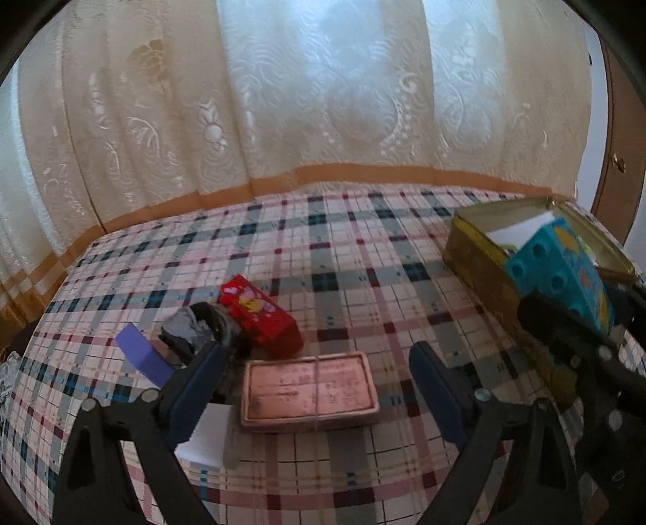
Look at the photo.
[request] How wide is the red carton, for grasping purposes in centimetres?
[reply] 2.7 centimeters
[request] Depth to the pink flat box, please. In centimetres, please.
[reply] 12.4 centimeters
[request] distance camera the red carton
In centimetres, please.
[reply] 14.6 centimeters
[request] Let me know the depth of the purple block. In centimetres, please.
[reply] 11.8 centimeters
